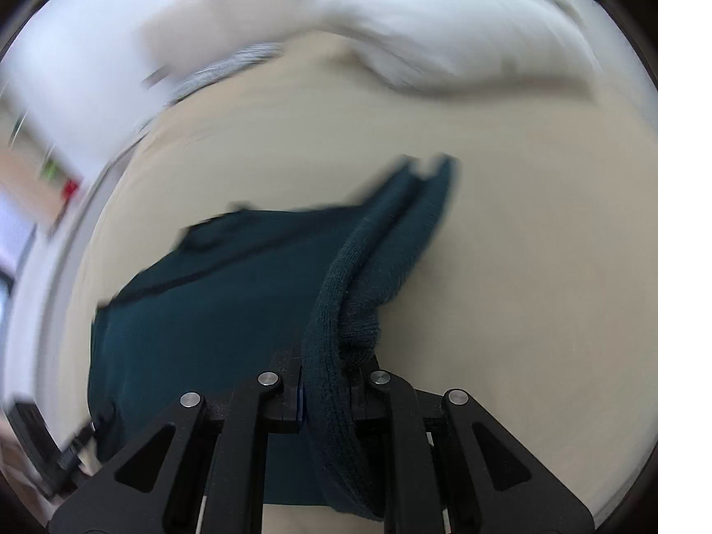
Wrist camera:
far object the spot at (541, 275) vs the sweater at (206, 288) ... the sweater at (206, 288)
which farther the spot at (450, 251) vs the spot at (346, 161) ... the spot at (346, 161)
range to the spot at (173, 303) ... 193 mm
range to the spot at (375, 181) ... 195 mm
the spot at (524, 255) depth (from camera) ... 131 mm
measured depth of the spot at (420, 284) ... 148 mm
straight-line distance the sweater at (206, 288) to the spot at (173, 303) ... 38 mm
